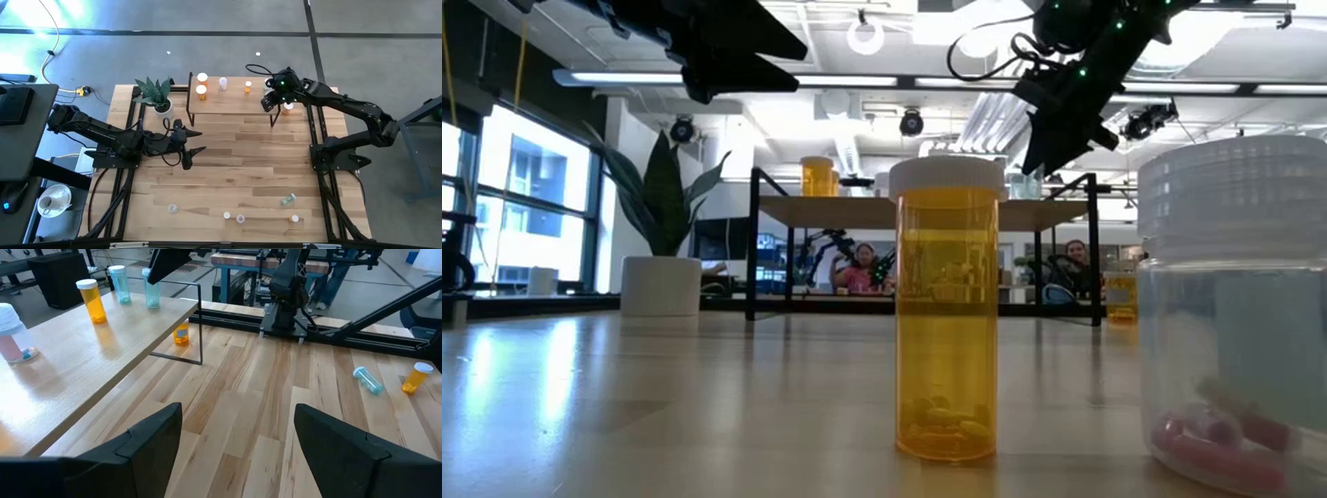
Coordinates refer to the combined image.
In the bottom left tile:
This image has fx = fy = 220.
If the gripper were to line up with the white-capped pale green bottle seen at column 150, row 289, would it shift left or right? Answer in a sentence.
The lateral correction needed for the white-capped pale green bottle seen at column 150, row 289 is to the left.
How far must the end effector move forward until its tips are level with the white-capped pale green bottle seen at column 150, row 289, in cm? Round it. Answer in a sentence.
Projected onto the approach axis, the distance from the fingertips to the white-capped pale green bottle seen at column 150, row 289 comes to 32 centimetres.
